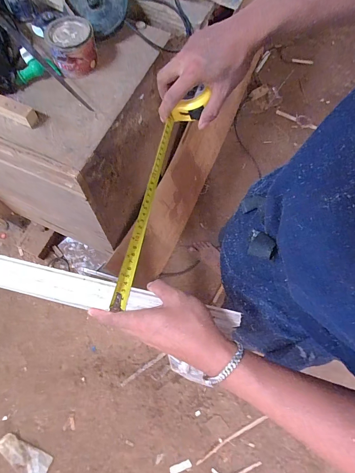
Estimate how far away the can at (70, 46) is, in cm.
59.8
